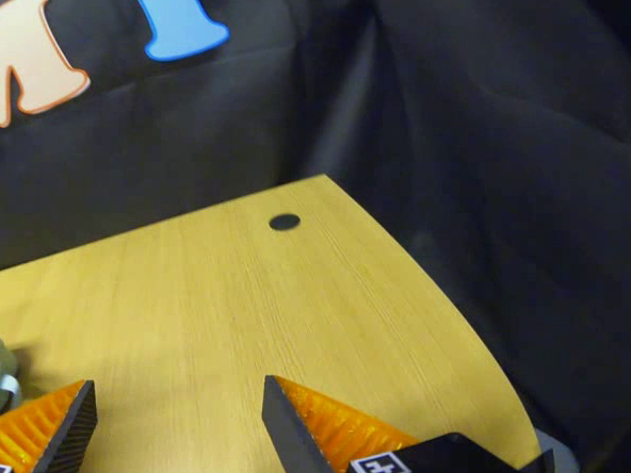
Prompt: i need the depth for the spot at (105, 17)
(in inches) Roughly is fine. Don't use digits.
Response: sixteen inches

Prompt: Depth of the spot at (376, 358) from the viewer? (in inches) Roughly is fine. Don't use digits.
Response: fourteen inches

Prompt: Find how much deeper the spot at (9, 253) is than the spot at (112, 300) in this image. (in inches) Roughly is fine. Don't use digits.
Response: three inches

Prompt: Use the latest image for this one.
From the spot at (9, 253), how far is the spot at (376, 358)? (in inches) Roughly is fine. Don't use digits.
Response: thirty-one inches

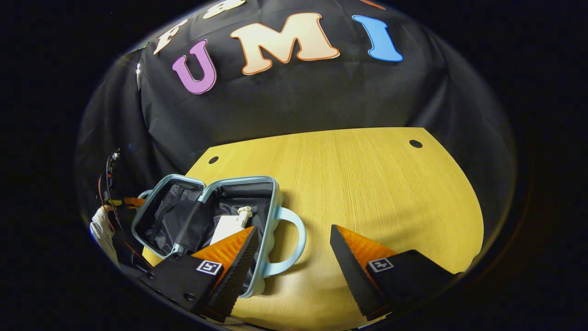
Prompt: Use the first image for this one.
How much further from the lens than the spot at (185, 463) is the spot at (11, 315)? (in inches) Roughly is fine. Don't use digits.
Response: seven inches

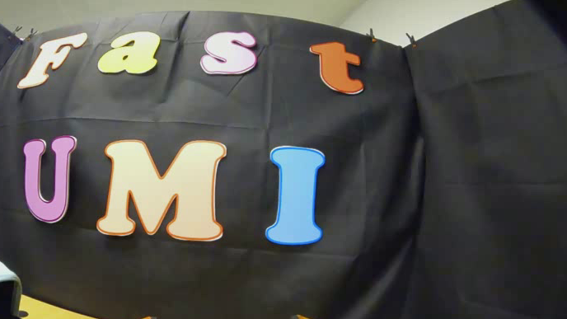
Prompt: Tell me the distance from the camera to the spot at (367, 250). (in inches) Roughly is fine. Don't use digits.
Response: twenty-eight inches

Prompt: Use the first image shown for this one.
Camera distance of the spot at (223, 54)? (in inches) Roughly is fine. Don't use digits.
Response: twenty-one inches

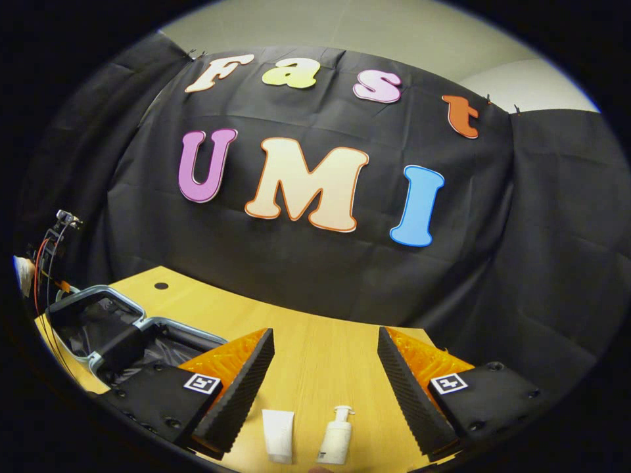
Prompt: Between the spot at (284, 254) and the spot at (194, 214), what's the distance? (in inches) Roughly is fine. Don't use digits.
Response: fifteen inches

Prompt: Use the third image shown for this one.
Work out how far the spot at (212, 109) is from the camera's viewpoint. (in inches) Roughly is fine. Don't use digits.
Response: thirty inches

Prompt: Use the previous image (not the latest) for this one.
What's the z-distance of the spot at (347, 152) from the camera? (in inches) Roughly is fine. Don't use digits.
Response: thirty-two inches

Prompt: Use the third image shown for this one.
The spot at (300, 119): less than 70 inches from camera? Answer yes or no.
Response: yes

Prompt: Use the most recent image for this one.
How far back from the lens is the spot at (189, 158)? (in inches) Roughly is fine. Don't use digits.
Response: twenty-five inches

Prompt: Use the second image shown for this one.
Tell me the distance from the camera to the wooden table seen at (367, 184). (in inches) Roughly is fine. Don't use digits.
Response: fourteen inches

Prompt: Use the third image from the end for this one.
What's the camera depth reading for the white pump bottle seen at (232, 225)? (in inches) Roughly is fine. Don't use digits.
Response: twelve inches

